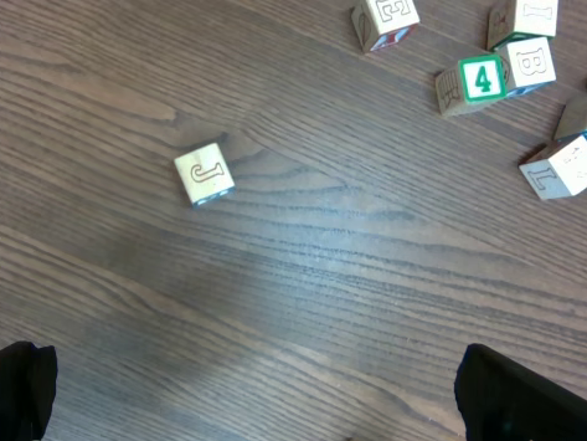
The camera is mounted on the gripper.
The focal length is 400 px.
Q: A guess about which side of the whitish cube near (x=521, y=19) the pale wooden cube near (x=202, y=167) is on turned out correct. Which side was guessed, left or right?
A: left
Q: To guard the pale wooden cube near (x=202, y=167) against a sideways collision with the whitish cube near (x=521, y=19), on which side of the pale wooden cube near (x=202, y=167) should a bumper go, right or left?
A: right
